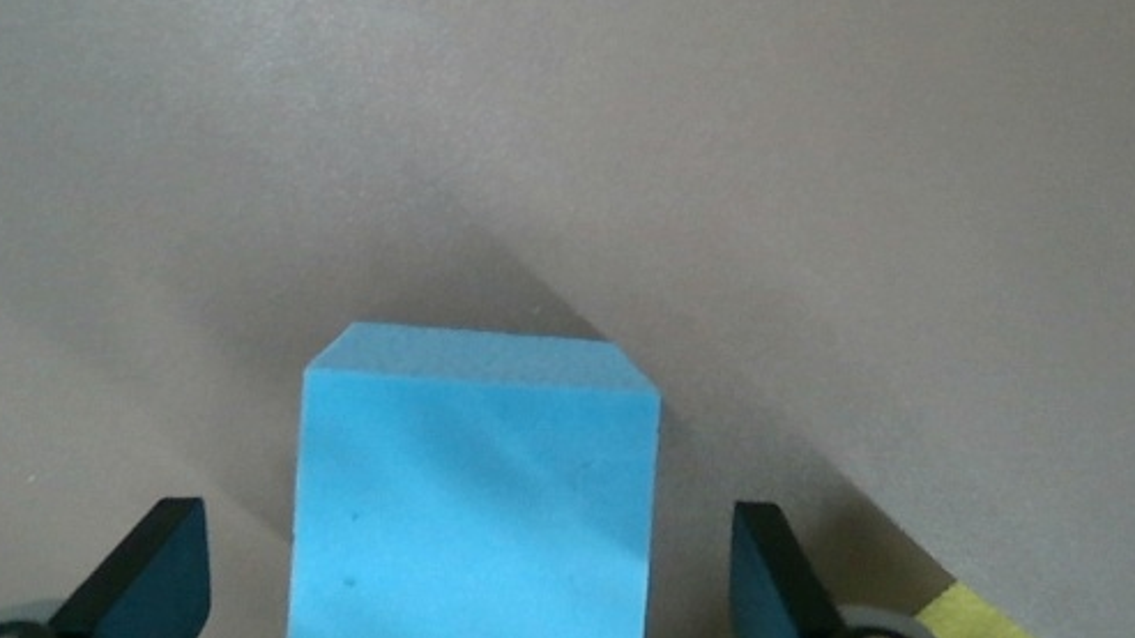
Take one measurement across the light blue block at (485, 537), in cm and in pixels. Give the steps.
Real size ≈ 5.9 cm
Endpoints: (296, 525), (647, 549)
Apparent size = √((647 − 296)² + (549 − 525)²) = 352 px
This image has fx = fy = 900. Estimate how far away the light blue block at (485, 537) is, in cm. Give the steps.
Distance = focal length × real size ÷ apparent size = 900 × 5.9 ÷ 352 = 15.1 cm
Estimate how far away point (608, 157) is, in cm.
20.6
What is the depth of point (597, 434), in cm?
15.2
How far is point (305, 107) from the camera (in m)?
0.202
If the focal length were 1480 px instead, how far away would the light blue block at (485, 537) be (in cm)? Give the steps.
Distance = focal length × real size ÷ apparent size = 1480 × 5.9 ÷ 352 = 24.8 cm
